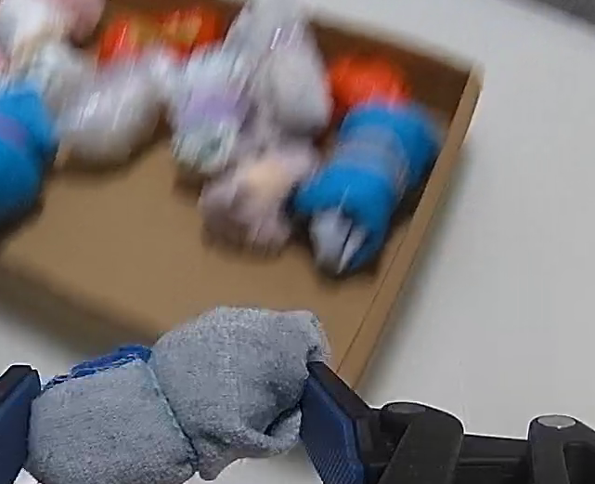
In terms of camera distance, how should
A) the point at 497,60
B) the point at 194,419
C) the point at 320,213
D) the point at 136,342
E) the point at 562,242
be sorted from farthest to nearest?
the point at 497,60, the point at 562,242, the point at 320,213, the point at 136,342, the point at 194,419

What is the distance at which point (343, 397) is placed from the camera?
4.74 inches

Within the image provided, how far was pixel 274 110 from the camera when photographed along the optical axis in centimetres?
33.7

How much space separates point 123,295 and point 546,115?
0.282 m

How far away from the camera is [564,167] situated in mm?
380

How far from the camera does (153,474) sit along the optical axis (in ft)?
0.400

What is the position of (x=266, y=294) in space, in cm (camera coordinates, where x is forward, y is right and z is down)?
(30.3, -1.3, 2.3)

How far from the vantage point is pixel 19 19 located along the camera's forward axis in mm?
360

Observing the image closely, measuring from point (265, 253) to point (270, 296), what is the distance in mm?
23

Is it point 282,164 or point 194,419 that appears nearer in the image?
point 194,419

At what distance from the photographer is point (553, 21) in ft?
1.608

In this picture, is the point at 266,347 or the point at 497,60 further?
the point at 497,60

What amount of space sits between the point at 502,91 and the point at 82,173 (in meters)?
0.265

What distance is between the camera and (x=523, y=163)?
0.379 meters

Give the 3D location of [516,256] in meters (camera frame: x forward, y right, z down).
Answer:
(0.332, 0.110, 0.008)

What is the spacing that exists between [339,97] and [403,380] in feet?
0.488

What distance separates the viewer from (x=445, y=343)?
29.6 cm
